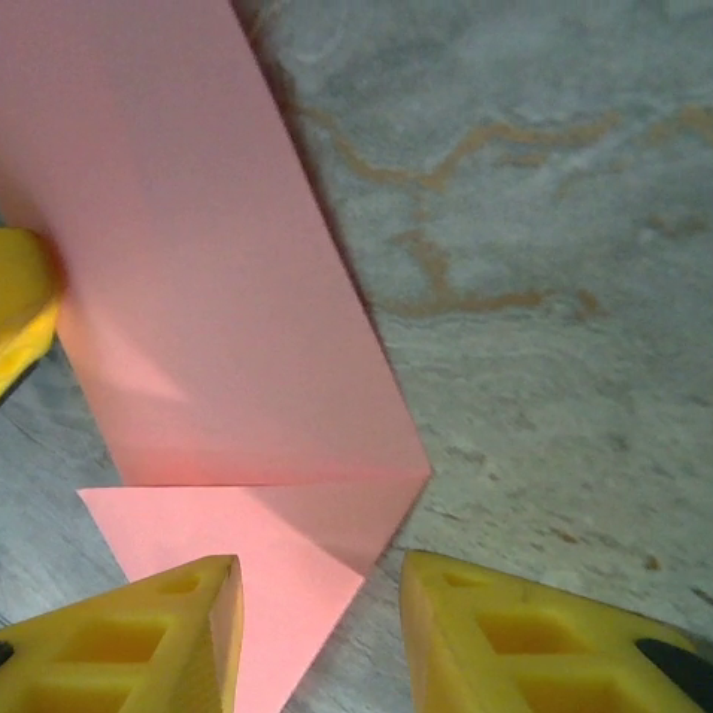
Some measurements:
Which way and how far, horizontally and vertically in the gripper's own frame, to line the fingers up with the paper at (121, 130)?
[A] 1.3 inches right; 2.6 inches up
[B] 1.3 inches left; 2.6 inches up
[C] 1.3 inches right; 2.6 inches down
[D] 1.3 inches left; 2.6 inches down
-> [B]
